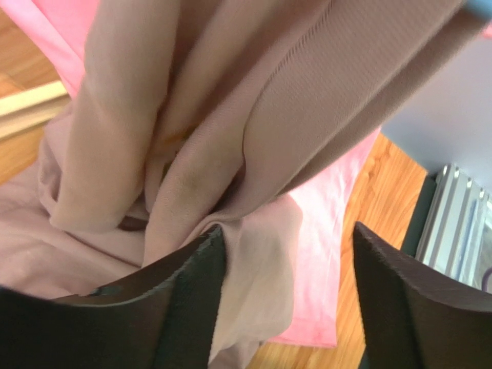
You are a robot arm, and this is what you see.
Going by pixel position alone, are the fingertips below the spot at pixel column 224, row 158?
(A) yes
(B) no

A

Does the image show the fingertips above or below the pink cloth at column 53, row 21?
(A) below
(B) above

A

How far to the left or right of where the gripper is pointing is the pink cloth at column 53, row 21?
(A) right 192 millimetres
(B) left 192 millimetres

B

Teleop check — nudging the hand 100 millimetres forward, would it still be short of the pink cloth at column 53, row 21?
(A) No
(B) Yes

B

